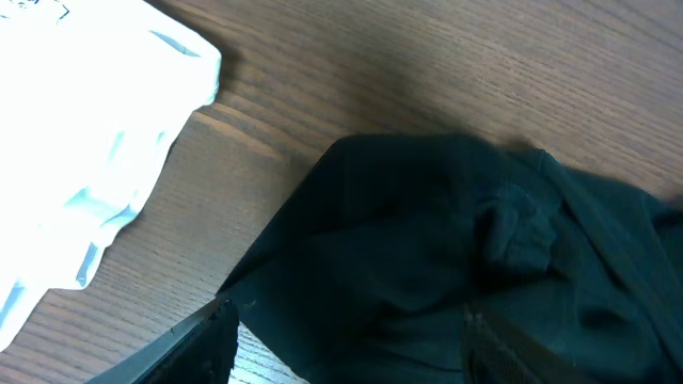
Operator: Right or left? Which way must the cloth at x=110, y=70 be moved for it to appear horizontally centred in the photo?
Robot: right
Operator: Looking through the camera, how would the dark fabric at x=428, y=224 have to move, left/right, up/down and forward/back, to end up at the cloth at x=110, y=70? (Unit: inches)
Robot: left 7.0 inches; up 3.3 inches; back 1.2 inches
